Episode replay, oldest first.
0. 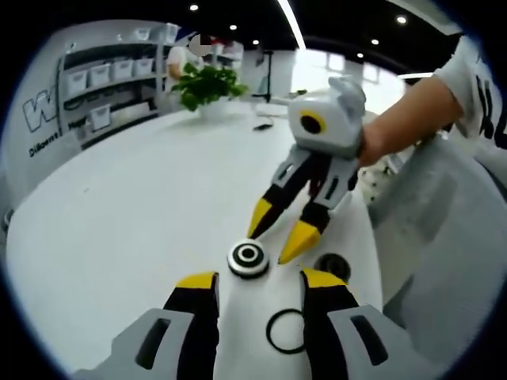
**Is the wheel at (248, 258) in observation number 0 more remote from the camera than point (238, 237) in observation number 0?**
no

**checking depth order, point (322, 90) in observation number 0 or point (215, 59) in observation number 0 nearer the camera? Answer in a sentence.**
Point (322, 90) in observation number 0 is closest.

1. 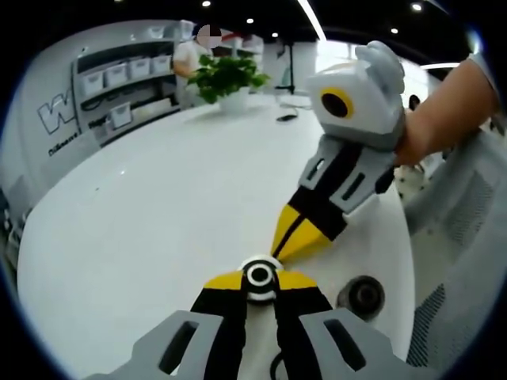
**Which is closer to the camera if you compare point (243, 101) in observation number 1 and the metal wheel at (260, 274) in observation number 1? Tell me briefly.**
The metal wheel at (260, 274) in observation number 1.

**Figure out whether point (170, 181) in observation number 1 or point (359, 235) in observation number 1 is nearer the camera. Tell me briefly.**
Should be point (359, 235) in observation number 1.

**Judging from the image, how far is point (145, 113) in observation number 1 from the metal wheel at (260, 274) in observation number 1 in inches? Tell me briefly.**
Around 100.7 inches.

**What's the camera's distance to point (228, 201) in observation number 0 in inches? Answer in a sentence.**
It's roughly 10.1 inches from the lens.

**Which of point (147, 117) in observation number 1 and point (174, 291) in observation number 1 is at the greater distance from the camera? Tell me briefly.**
Point (147, 117) in observation number 1, by depth.

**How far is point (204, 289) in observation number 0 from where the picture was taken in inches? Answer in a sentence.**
The depth is 3.1 inches.

